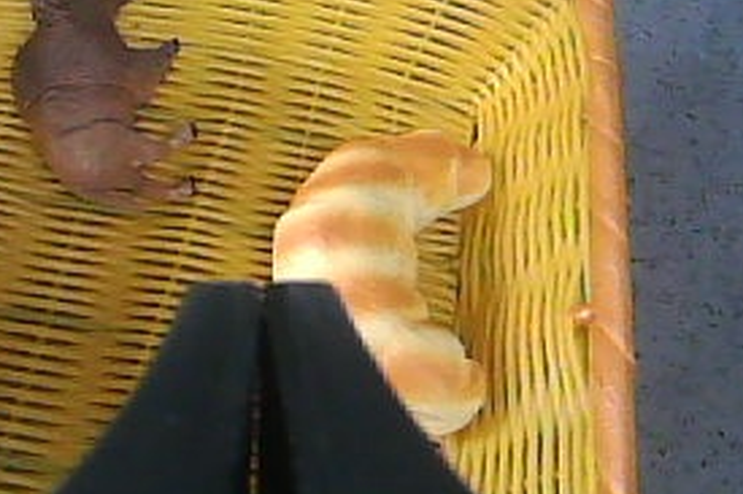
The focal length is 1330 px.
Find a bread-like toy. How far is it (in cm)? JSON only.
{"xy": [355, 220], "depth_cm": 44.1}
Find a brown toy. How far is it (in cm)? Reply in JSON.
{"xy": [79, 79], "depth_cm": 47.4}
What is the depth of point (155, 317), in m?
0.454
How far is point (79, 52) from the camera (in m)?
0.478
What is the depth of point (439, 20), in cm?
51.7
